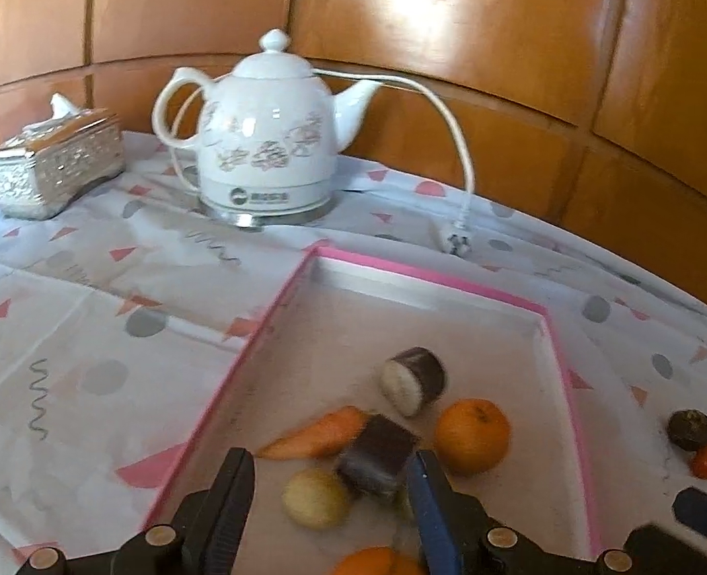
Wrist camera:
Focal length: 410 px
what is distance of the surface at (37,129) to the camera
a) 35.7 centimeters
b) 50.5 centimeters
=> a) 35.7 centimeters
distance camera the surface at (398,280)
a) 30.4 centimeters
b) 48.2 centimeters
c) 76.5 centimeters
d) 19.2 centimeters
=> a) 30.4 centimeters
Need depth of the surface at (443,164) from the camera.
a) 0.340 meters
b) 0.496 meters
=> b) 0.496 meters
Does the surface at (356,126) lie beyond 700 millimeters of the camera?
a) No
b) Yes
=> a) No
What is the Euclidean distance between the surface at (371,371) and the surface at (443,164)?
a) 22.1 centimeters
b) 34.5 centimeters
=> b) 34.5 centimeters
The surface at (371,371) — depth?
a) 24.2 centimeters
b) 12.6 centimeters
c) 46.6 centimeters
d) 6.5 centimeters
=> a) 24.2 centimeters
